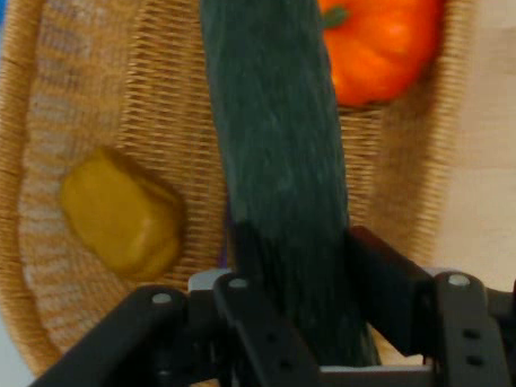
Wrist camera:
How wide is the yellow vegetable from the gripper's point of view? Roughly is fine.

Somewhere near 58mm.

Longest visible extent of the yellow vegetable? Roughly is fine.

82mm end to end.

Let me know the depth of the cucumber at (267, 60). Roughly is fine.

Looks like 186mm.

